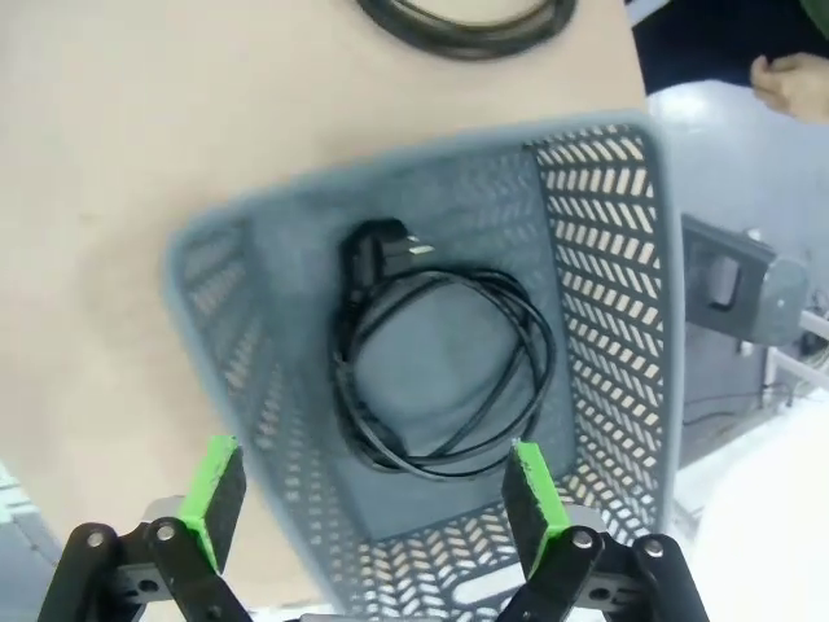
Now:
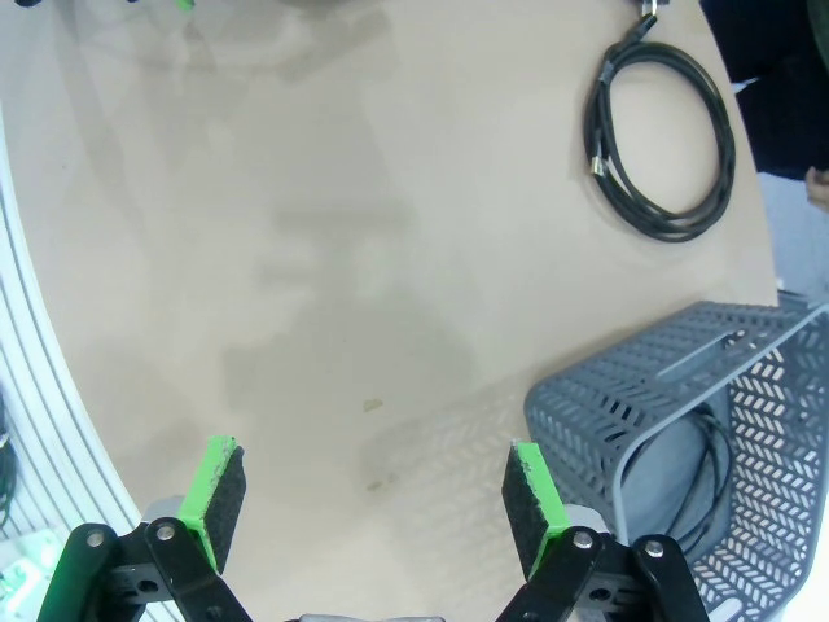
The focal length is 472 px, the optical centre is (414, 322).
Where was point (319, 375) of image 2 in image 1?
[47, 188]
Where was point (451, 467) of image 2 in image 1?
[161, 295]
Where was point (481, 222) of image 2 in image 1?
[201, 34]
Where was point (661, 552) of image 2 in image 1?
on the gripper
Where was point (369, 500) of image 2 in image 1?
[88, 322]
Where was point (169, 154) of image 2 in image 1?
out of view
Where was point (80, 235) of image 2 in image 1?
out of view
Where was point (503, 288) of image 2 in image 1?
[217, 100]
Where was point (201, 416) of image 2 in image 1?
out of view
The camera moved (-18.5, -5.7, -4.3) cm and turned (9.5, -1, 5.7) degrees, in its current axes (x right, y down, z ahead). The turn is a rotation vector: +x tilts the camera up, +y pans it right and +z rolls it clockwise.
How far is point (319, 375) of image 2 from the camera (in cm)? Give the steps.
In image 1: (47, 188)
Lens distortion: too large to triangulate
Depth ≈ 29.2 cm
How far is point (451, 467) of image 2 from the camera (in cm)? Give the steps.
In image 1: (161, 295)
Lens distortion: too large to triangulate
Depth ≈ 32.1 cm
